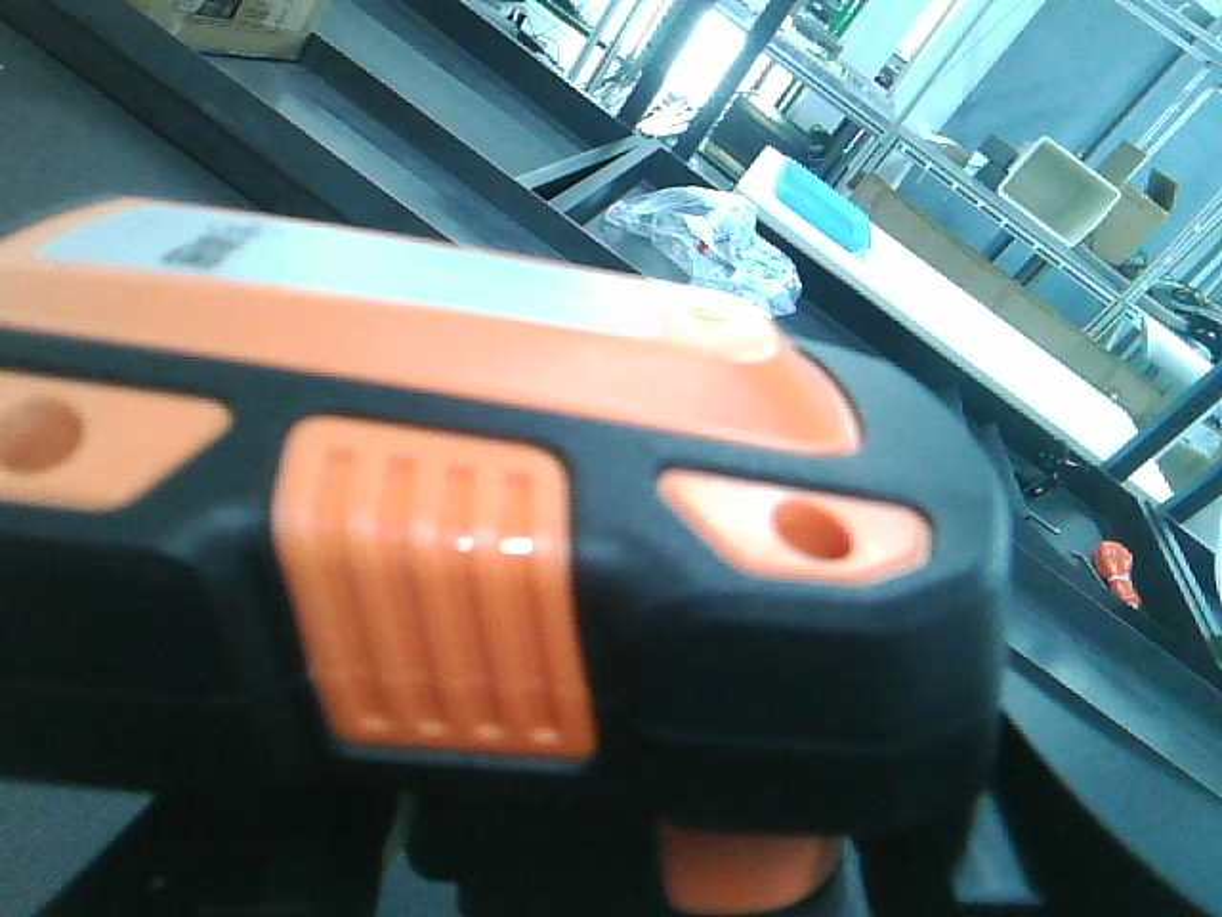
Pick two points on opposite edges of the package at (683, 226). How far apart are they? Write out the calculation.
True span: about 31.0 cm
Edges: (621, 202), (795, 270)
Span in the image = sqrt((795 - 621)^2 + (270 - 202)^2) = 187 px
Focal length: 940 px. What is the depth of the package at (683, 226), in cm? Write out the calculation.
Depth = focal length * true span / span in the image = 940 * 31.0 / 187 = 155.8 cm
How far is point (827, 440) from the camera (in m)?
0.07
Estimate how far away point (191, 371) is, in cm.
6.6
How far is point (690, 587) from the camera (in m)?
0.06
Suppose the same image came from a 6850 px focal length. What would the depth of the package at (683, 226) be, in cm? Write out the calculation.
Depth = focal length * true span / span in the image = 6850 * 31.0 / 187 = 1135.6 cm
